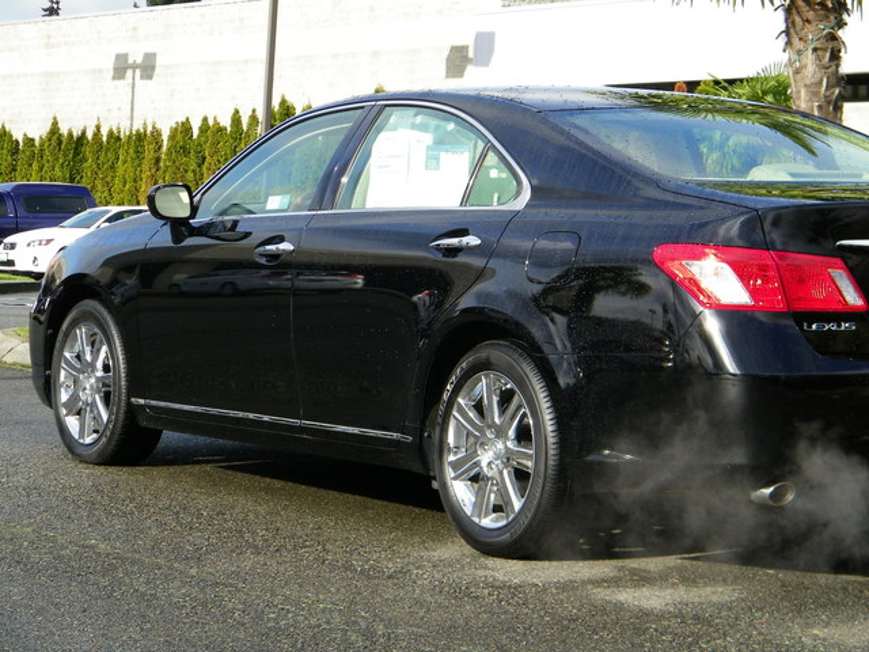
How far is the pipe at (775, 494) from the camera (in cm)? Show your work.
Endpoints: (751, 500), (795, 487)
True size ≈ 12.4 cm
Apparent size = √((795 − 751)² + (500 − 487)²) = 46 px
Focal length ≈ 2380 px
Depth = focal length × true size ÷ apparent size = 2380 × 12.4 ÷ 46 = 641.6 cm
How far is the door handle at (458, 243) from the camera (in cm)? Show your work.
Endpoints: (429, 246), (481, 240)
True size ≈ 15.5 cm
Apparent size = √((481 − 429)² + (246 − 240)²) = 52 px
Depth = focal length × true size ÷ apparent size = 2380 × 15.5 ÷ 52 = 709.4 cm
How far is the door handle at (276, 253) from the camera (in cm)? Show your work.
Endpoints: (254, 257), (294, 245)
True size ≈ 14.0 cm
Apparent size = √((294 − 254)² + (257 − 245)²) = 42 px
Depth = focal length × true size ÷ apparent size = 2380 × 14.0 ÷ 42 = 793.3 cm
